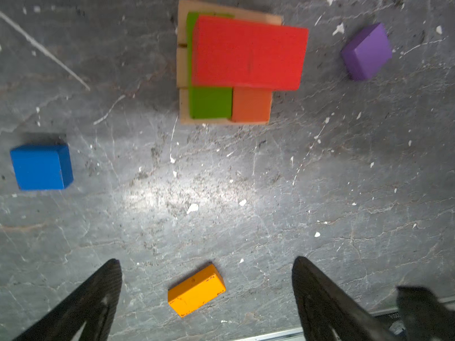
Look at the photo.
Input: Is pulling the orange block near (252, 101) to the right in the photo a way to move it away from the purple cube near (366, 53)?
Output: no
Input: If the arm is centered on the orange block near (252, 101) and needs to be centered on the purple cube near (366, 53), does it move right or left in the camera view?
Output: right
Input: To widen the gap between the blue cube near (41, 164) and the red arch block near (244, 53) by nudging only the red arch block near (244, 53), which side of the red arch block near (244, 53) do you touch, left or right, in the camera's view?
Output: left
Input: A gripper heading camera-left to come level with the blue cube near (41, 164) halts here. Which error is this, stopped short or overshot?
Output: stopped short
